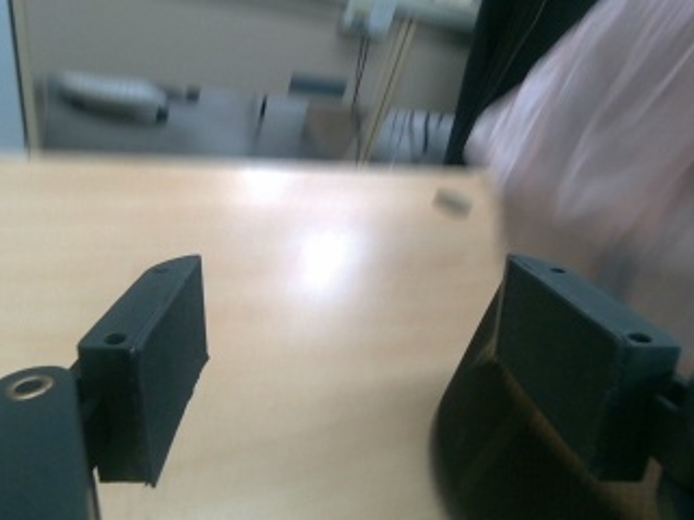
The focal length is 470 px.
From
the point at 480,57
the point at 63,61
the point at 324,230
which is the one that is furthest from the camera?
the point at 480,57

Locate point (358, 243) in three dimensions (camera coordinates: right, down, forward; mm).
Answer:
(10, -16, 457)

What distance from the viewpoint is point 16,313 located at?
0.27 metres

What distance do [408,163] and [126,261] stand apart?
6.519 feet

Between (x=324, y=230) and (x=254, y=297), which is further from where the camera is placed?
(x=324, y=230)

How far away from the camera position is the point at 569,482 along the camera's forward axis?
19.7 cm

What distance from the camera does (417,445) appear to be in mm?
290

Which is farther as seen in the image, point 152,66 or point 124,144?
point 124,144

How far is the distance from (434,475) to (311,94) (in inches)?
61.06

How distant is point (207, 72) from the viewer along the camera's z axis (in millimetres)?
1446

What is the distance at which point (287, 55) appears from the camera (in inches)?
59.74

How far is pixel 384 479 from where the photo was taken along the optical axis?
264 millimetres

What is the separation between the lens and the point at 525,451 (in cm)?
21.1

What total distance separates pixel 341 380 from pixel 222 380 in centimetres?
7.8

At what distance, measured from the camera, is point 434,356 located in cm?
35.9

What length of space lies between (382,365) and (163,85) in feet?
4.53

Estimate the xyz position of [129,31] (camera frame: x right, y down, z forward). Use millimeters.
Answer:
(-622, -655, 1280)

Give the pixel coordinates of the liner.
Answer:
[649,141]
